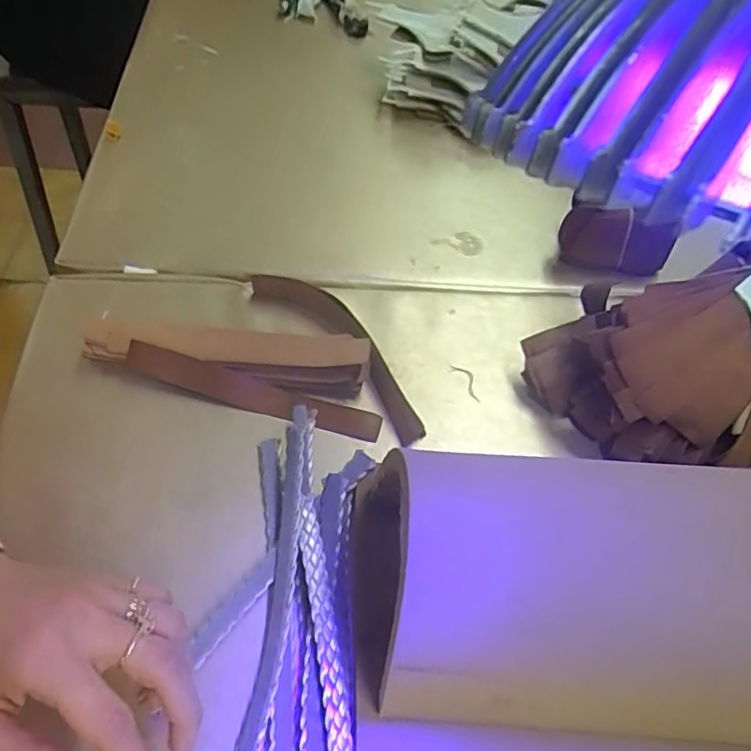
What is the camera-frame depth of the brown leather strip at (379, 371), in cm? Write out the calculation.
Opposite edges: (254, 274), (422, 439)
Real span across the line of sight ≈ 15.0 cm
Apparent span = √((422 − 254)² + (439 − 274)²) = 235 px
Focal length ≈ 580 px
Distance from the camera = focal length × real span / apparent span = 580 × 15.0 / 235 = 37.0 cm
